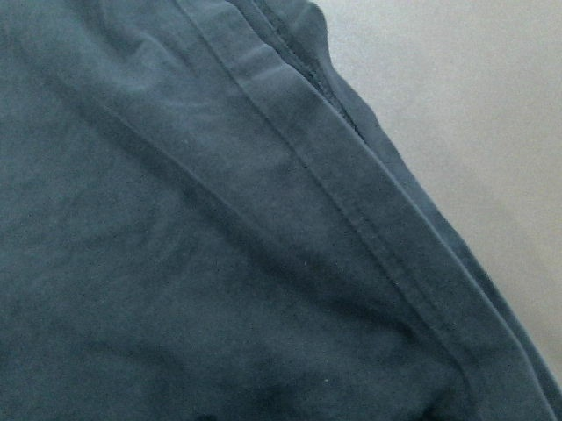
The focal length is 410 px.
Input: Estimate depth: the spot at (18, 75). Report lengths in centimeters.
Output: 21.7 centimeters
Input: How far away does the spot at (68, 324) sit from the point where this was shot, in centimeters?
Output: 16.6 centimeters
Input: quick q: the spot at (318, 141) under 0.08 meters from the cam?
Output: No
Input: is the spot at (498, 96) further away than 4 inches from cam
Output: Yes
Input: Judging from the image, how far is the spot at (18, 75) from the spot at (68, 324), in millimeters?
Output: 140 millimeters
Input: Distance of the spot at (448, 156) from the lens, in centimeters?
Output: 17.3 centimeters
